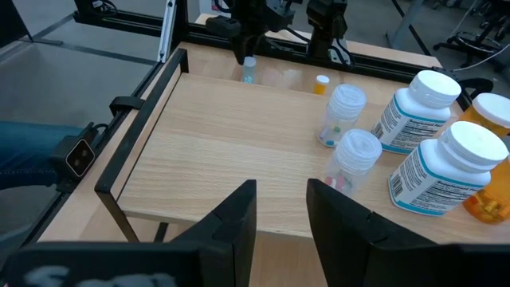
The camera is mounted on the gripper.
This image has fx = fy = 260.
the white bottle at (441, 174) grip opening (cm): 6
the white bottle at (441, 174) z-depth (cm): 19
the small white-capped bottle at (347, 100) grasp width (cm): 3
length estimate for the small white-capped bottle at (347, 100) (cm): 6
